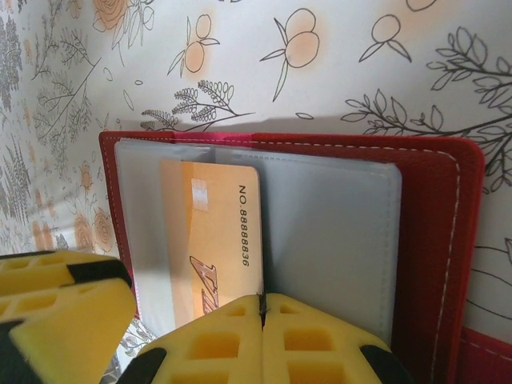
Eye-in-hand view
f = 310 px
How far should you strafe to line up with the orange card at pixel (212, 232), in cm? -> Approximately 1.6 centimeters left.
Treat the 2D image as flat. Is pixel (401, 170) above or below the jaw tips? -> Pixel (401, 170) appears above the jaw tips in the 2D image.
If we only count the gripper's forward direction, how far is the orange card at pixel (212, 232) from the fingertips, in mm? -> Roughly 17 millimeters ahead of the tips.
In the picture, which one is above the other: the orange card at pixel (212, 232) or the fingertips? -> The orange card at pixel (212, 232) appears above the fingertips in the picture.
